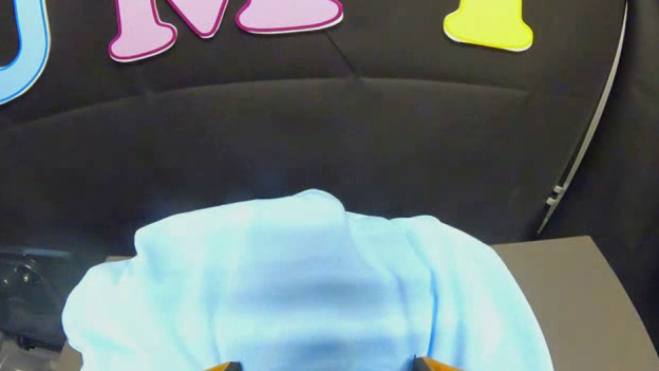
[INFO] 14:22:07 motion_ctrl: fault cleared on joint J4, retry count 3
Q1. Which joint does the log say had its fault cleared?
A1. J4

Q2. does the thin pale pole at pixel (x=592, y=125) sit closer to the lens than the surface at (x=510, y=215) does
A2. yes

Q3. Between the surface at (x=252, y=78) and the surface at (x=306, y=174), which is nearer the lens?
A3. surface at (x=252, y=78)

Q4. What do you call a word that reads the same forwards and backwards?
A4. A palindrome

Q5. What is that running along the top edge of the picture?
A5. It is a row of colourful cut-out letters, only partly in view, on a black backdrop.

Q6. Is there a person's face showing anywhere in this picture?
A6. No, no face is visible.

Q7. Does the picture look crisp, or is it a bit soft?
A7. A bit soft, with little fine detail

